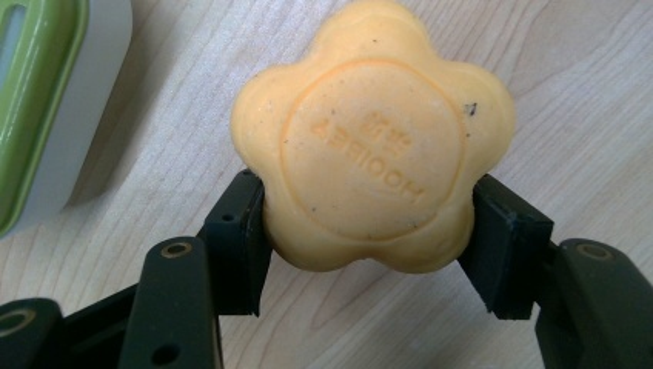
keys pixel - not visible
distance camera to the point at (x=50, y=99) - 8.2 centimetres
the point at (x=230, y=60) z distance from camera - 10.8 centimetres
the orange soap located at (x=373, y=142) distance from lens - 6.1 centimetres
